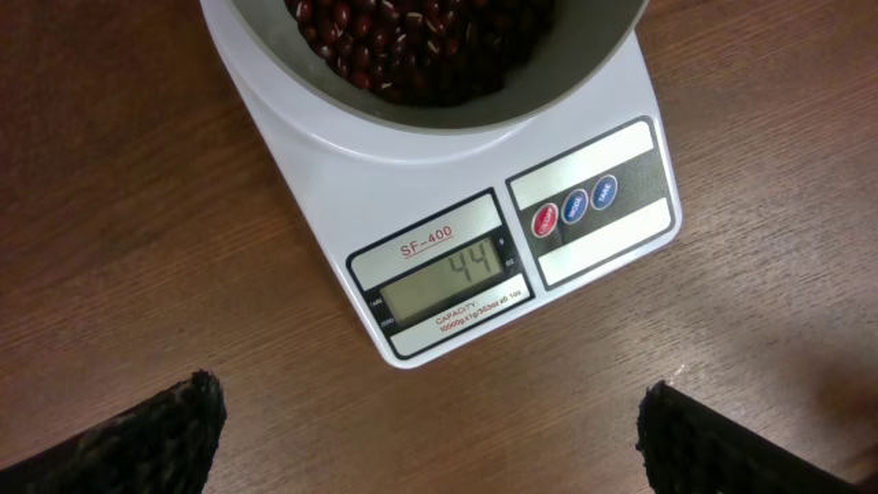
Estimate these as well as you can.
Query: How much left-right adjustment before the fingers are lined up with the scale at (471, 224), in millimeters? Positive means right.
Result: +14
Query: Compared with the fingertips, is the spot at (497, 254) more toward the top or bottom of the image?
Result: top
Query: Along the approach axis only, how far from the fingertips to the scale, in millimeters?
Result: 103
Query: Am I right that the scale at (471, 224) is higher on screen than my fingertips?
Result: yes
